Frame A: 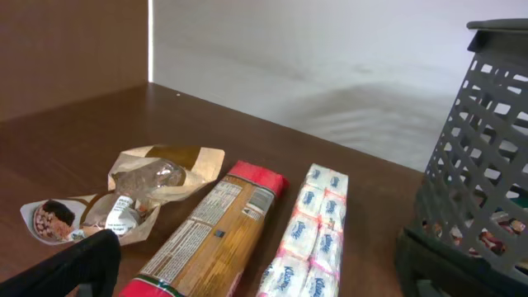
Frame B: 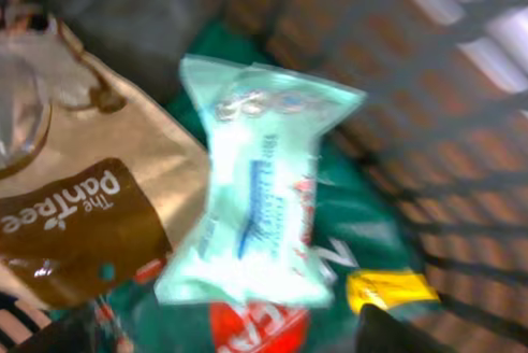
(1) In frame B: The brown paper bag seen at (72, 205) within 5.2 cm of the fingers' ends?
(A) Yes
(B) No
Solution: B
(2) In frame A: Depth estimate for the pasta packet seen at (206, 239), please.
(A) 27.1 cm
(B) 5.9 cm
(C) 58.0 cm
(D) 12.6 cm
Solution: A
